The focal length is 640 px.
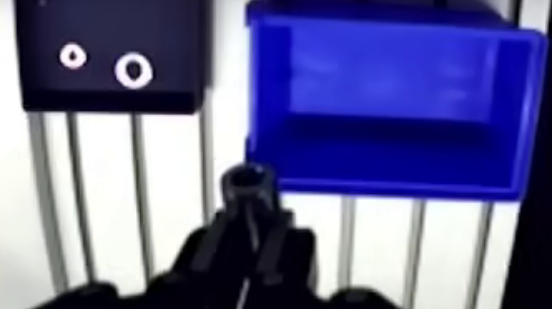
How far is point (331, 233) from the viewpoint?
455 millimetres

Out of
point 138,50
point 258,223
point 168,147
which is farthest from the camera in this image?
point 168,147

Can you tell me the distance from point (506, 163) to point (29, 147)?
329 millimetres

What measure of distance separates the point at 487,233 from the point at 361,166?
0.13 m

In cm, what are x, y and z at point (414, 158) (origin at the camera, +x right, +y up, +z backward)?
(8.6, -0.3, -39.1)

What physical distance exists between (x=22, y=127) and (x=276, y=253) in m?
0.35

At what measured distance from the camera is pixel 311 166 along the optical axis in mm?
383

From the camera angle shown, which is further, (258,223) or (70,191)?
(70,191)

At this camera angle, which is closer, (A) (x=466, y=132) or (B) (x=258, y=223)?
(B) (x=258, y=223)

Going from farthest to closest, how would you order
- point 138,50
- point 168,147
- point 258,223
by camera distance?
point 168,147 > point 138,50 > point 258,223

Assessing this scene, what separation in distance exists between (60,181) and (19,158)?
0.121 ft

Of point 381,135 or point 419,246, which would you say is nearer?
point 381,135

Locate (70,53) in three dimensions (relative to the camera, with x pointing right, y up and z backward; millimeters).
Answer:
(-141, 68, -417)

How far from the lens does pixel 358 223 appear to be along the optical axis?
44.9 centimetres

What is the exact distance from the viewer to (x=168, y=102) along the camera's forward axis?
0.41 m

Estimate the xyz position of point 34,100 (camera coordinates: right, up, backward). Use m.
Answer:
(-0.167, 0.037, -0.416)

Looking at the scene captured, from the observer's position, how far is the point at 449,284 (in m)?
0.46

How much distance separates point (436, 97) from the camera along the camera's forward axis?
41.2 centimetres

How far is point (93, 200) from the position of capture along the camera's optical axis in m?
0.46

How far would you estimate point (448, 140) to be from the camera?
0.41 metres

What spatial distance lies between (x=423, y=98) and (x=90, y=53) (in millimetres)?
225

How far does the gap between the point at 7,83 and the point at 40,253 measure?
0.13m

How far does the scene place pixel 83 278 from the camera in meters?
0.49
